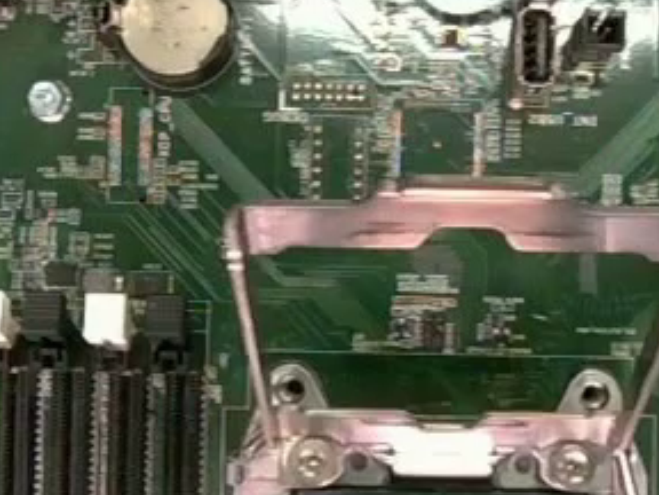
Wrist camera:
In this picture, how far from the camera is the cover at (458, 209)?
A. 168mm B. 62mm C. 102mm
A
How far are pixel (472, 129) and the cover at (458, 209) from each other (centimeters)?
1.5cm
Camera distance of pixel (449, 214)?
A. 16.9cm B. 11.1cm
A
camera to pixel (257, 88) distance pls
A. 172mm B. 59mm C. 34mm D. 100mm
A
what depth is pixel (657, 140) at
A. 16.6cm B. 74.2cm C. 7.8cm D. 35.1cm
A
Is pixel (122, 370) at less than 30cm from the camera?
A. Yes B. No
A
